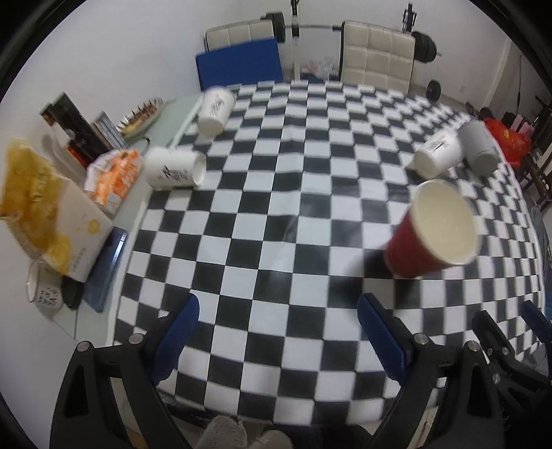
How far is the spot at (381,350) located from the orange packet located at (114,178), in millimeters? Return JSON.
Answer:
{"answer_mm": 480}
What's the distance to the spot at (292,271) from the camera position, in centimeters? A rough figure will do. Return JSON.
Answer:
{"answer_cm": 27}
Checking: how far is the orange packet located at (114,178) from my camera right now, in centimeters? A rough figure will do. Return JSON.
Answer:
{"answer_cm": 33}
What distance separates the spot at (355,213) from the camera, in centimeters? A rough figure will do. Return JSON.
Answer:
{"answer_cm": 29}
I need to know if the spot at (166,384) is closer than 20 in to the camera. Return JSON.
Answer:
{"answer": true}
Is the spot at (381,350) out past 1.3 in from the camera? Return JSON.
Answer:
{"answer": true}
